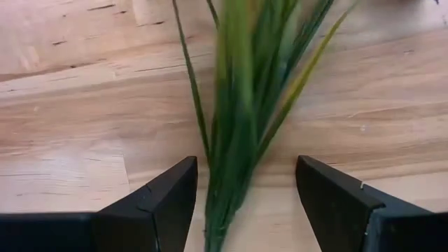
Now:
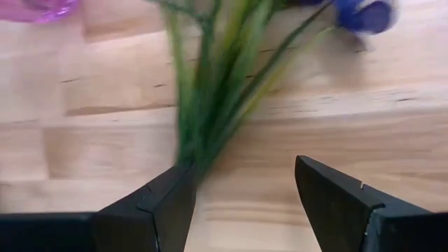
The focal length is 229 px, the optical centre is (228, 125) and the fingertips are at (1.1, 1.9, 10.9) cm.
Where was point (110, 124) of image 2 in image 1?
[6, 96]
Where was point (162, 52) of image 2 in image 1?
[55, 2]
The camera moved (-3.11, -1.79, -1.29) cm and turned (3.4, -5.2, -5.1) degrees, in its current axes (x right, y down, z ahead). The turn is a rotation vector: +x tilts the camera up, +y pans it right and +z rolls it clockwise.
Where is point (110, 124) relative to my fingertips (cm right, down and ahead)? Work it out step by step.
Same point in image 1: (6, 96)
Lens distortion: small
With the camera's turn undone = (6, 96) rotated by (-3.4, 5.2, 5.1) degrees = (47, 94)
Parallax in x = 47 - 110 = -63 px
Pixels from centre = 47 - 228 = -181 px
Depth = (focal length * move right - pixels from centre * move ahead) / parallax = (229 * (-3.11) - (-181) * (-1.29)) / (-63) = (-712.19 - 233.49) / (-63) = -945.68 / (-63) = 15.0 cm
Right of the camera = (x - centre x) * depth / focal length = (110 - 228) * 15.0 / 229 = -7.7 cm
Down from the camera = (y - centre y) * depth / focal length = (124 - 125) * 15.0 / 229 = -0.1 cm
From the fingertips = (right, down, depth) - fingertips = (-7.7, -0.1, 15.0) - (1.1, 1.9, 10.9) = (-8.8, -2.0, 4.1) cm
If I closed now, would that point be between the fingertips? no
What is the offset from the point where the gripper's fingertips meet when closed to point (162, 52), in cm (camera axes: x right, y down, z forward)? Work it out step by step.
Same point in image 1: (55, 2)
Lens distortion: small
With the camera's turn undone = (55, 2) rotated by (-3.4, 5.2, 5.1) degrees = (100, 13)
Parallax in x = 100 - 162 = -62 px
Pixels from centre = 100 - 228 = -128 px
Depth = (focal length * move right - pixels from centre * move ahead) / parallax = (229 * (-3.11) - (-128) * (-1.29)) / (-62) = (-712.19 - 165.12) / (-62) = -877.31 / (-62) = 14.2 cm
Right of the camera = (x - centre x) * depth / focal length = (162 - 228) * 14.2 / 229 = -4.1 cm
Down from the camera = (y - centre y) * depth / focal length = (52 - 125) * 14.2 / 229 = -4.5 cm
From the fingertips = (right, down, depth) - fingertips = (-4.1, -4.5, 14.2) - (1.1, 1.9, 10.9) = (-5.2, -6.4, 3.3) cm
If I closed now, would that point be between the fingertips? no
